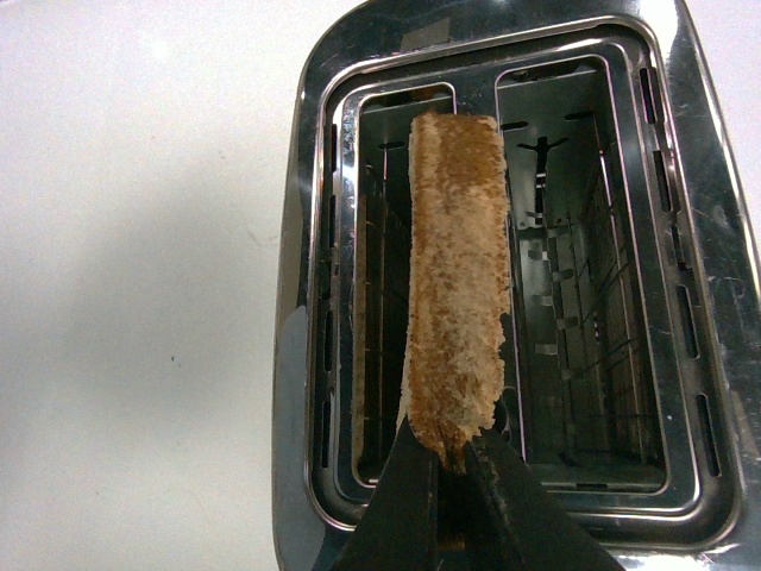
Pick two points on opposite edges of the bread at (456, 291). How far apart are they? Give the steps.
Physical size ≈ 1.9 cm
Opposite edges: (410, 290), (508, 294)
Apparent size = sqrt((508 - 410)^2 + (294 - 290)^2) = 98 px
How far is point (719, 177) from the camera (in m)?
0.14
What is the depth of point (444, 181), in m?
0.10
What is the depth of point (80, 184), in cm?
48.8
